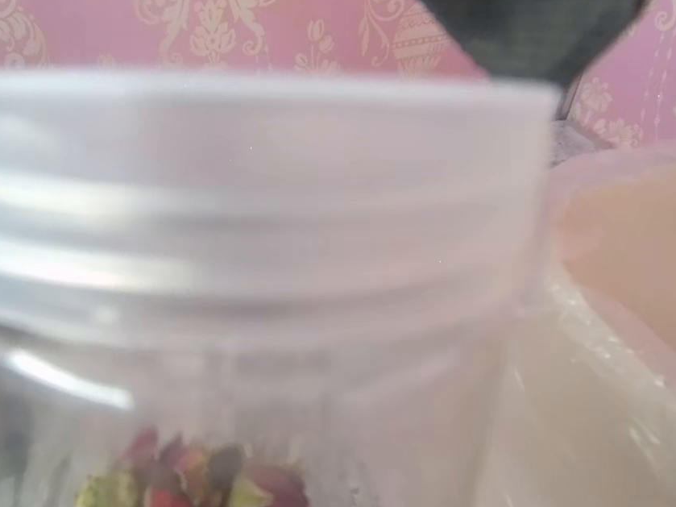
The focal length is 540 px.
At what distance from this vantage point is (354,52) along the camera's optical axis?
736 millimetres

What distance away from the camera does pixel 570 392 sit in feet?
0.54

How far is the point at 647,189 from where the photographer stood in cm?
21.9

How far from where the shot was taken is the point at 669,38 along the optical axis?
73.7 centimetres

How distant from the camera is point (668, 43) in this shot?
74.1cm

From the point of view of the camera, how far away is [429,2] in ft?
0.28

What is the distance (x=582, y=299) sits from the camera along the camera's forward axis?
17.2cm

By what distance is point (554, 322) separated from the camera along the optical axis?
17.4cm

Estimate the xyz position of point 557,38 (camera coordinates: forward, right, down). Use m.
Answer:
(0.069, 0.022, -0.022)

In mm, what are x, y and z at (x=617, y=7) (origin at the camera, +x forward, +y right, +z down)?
(62, 25, -22)

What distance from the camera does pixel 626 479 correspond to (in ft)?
0.48
